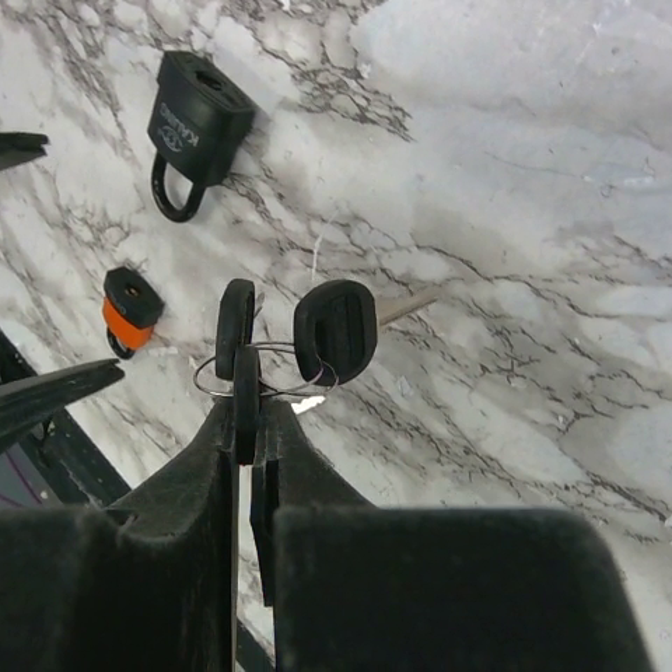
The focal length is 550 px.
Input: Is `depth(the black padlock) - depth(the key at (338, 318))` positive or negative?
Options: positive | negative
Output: positive
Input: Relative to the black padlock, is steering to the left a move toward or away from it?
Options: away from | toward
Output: toward
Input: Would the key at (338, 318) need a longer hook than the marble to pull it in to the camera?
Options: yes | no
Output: no
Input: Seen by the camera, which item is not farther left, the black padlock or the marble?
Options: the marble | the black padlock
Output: the marble
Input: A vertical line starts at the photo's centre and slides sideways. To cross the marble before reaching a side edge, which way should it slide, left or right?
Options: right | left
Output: right
